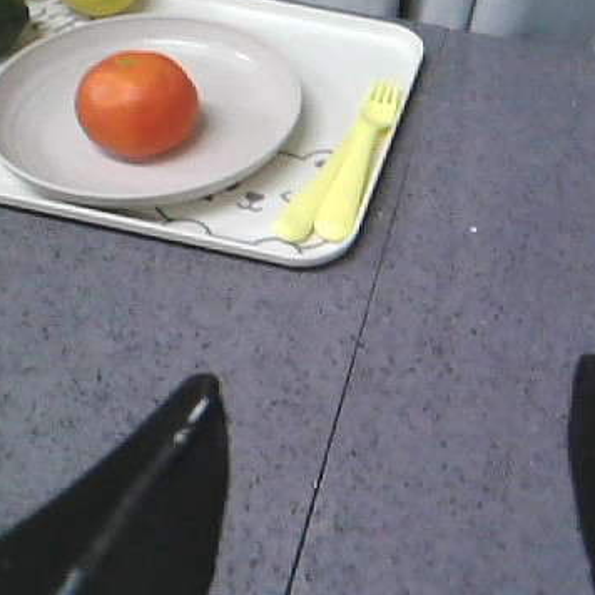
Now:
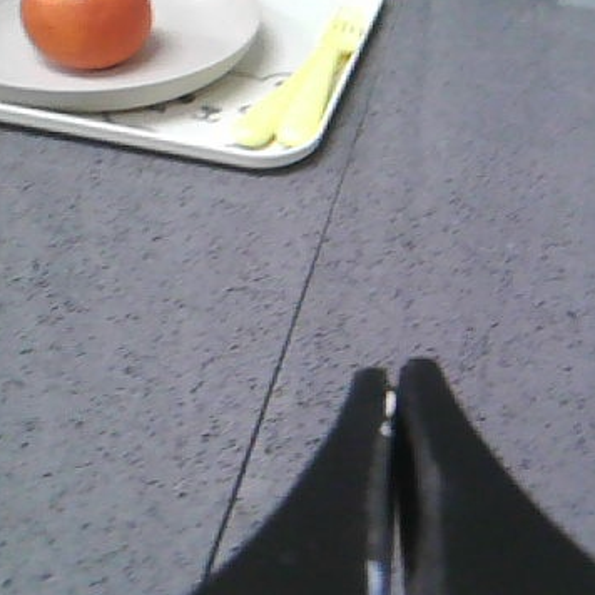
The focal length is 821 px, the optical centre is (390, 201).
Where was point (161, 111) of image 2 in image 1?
[209, 199]
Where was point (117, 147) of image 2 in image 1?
[168, 242]
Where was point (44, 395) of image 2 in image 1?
hidden
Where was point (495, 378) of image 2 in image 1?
[516, 501]
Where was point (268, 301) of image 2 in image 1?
[307, 416]
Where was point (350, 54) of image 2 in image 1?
[387, 128]
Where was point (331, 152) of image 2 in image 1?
[368, 243]
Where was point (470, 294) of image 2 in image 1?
[495, 408]
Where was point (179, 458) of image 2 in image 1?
[231, 585]
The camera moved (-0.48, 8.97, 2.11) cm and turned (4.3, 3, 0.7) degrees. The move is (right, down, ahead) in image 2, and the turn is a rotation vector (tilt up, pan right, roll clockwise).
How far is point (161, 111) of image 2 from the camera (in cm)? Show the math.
In image 1: (209, 199)
Lens distortion: small
Without the rotation = (209, 199) rotated by (-4.3, -3, -0.7) degrees = (163, 264)
Shift in y = 264 - 111 = 153 px
Pixels from centre = 264 - 201 = 63 px
Depth = (focal length * move down - pixels from centre * move ahead) / shift = (821 * 8.97 - 63 * 2.11) / 153 = (7364.37 - 132.93) / 153 = 7231.44 / 153 = 47.3 cm
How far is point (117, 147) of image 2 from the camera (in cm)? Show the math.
In image 1: (168, 242)
Lens distortion: small
Without the rotation = (168, 242) rotated by (-4.3, -3, -0.7) degrees = (120, 308)
Shift in y = 308 - 147 = 161 px
Pixels from centre = 308 - 201 = 107 px
Depth = (focal length * move down - pixels from centre * move ahead) / shift = (821 * 8.97 - 107 * 2.11) / 161 = (7364.37 - 225.77) / 161 = 7138.6 / 161 = 44.3 cm
